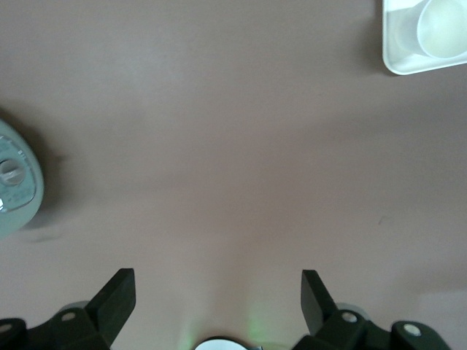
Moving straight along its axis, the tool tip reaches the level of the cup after 10 in.
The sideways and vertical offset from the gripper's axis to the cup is 11 in right and 10 in up.
